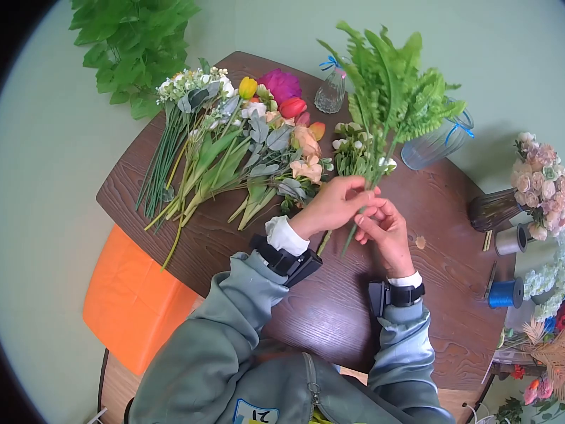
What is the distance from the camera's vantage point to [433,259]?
38.9 cm

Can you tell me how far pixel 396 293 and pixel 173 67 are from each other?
0.740 meters

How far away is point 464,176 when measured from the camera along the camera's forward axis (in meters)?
0.471

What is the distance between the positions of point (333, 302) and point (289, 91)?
1.375ft

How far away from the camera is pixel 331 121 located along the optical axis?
0.464m

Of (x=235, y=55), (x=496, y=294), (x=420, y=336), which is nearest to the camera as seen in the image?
(x=420, y=336)

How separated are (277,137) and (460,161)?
0.535 meters

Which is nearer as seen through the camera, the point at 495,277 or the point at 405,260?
the point at 405,260

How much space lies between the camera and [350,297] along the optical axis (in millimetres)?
359

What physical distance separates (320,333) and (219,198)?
310 mm

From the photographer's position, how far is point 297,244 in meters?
0.285

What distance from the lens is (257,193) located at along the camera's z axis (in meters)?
0.388

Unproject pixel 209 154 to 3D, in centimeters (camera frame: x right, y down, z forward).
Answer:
(-14.4, -11.0, 39.6)

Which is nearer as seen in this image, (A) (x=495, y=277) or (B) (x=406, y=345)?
(B) (x=406, y=345)

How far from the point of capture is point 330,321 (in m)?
0.342

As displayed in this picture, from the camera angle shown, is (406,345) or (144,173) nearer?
(406,345)

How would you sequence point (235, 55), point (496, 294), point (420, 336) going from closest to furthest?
1. point (420, 336)
2. point (496, 294)
3. point (235, 55)

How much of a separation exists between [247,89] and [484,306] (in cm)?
80.7

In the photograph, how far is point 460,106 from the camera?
219 millimetres

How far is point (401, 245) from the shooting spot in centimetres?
29.5

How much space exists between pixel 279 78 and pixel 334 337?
1.696ft

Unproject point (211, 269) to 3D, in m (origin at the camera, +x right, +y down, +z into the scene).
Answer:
(-0.126, 0.099, 0.355)

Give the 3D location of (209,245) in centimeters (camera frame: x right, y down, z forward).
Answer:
(-13.2, 5.8, 36.8)
